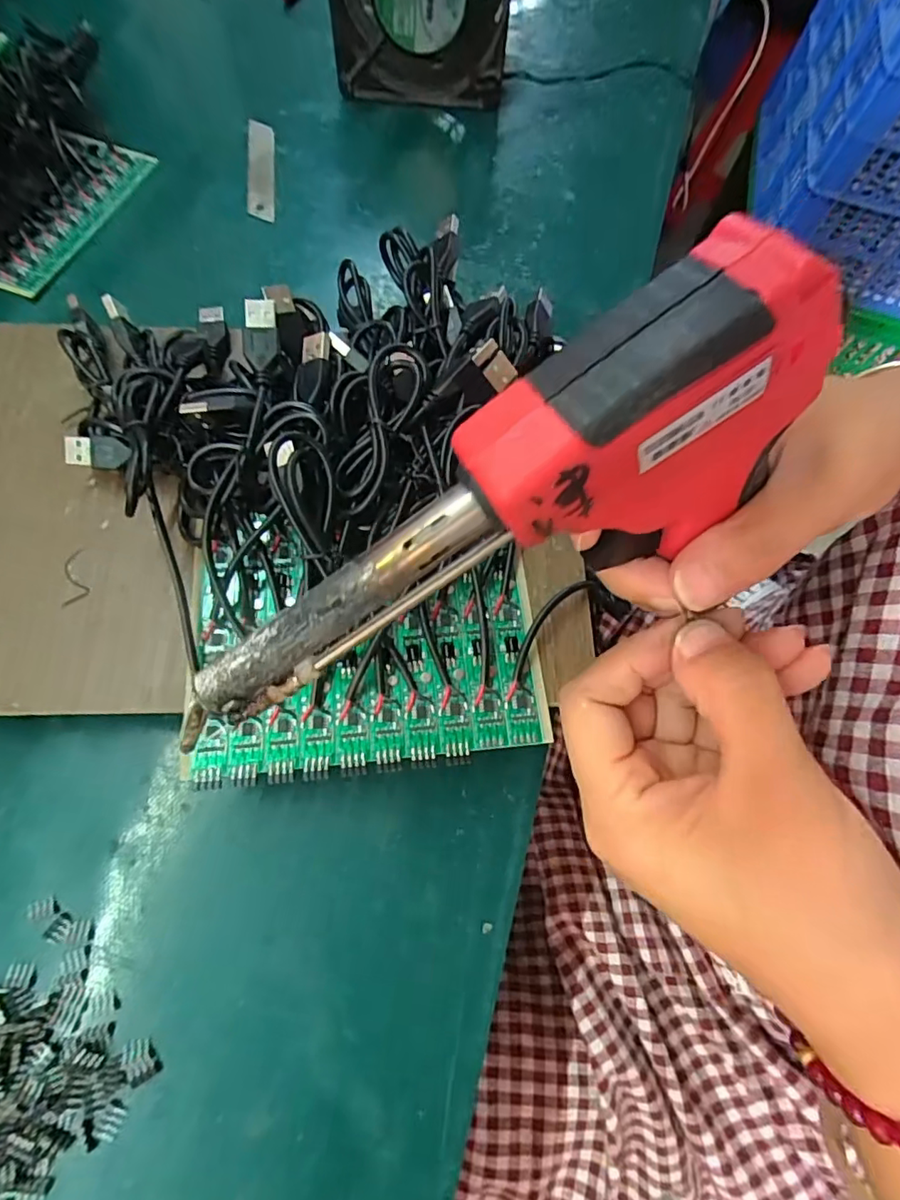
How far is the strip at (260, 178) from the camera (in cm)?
38.1
